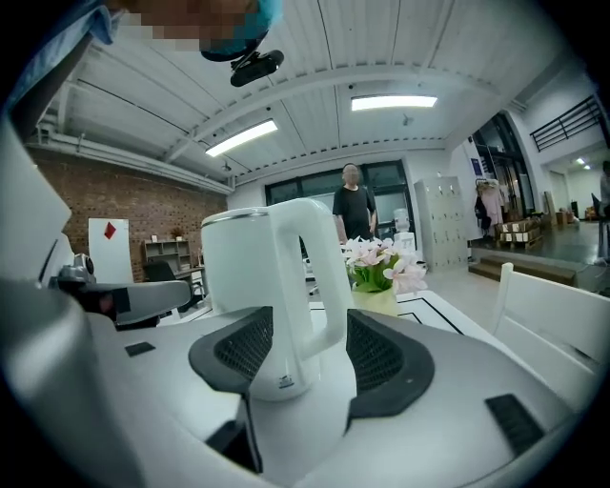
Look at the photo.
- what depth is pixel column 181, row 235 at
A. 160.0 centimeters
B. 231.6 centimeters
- B
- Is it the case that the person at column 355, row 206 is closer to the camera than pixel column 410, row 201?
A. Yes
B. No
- A
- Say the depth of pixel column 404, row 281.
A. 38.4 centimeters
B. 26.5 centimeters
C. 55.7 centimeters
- B
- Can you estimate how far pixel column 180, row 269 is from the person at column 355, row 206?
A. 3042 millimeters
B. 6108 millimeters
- A
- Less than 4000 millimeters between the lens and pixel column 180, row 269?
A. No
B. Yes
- B
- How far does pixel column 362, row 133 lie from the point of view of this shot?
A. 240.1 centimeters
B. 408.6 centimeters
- A
